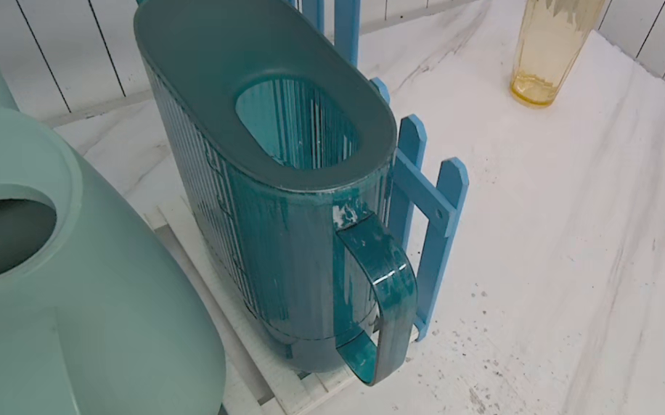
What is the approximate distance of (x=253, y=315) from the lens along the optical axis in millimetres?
313

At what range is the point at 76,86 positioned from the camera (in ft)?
1.72

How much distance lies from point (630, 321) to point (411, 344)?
207 millimetres

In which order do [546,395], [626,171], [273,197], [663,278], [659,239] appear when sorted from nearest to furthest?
[273,197] < [546,395] < [663,278] < [659,239] < [626,171]

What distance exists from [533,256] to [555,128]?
0.19m

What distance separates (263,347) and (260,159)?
0.17m

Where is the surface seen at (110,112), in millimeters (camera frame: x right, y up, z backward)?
(-202, 80, -526)

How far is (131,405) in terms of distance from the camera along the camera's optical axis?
23.6 centimetres

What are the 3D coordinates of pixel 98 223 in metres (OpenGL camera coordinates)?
(-0.092, -0.008, -0.222)

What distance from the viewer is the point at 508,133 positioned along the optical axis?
544mm

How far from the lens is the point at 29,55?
48.9 centimetres

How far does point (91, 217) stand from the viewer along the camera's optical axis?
0.721 ft

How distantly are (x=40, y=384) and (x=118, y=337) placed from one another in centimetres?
4.1

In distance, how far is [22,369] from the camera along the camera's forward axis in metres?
0.19

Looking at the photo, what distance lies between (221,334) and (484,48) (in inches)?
19.27

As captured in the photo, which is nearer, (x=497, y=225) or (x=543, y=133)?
(x=497, y=225)

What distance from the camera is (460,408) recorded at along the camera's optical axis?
34.3cm

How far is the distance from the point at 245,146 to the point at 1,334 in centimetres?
10.8

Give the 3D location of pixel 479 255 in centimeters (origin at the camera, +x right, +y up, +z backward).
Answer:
(13.8, -4.1, -43.5)

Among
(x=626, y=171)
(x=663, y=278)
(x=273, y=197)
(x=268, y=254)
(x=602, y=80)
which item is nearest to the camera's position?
(x=273, y=197)

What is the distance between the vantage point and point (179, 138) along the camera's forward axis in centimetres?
27.1

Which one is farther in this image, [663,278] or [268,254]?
[663,278]

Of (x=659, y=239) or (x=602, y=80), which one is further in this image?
(x=602, y=80)
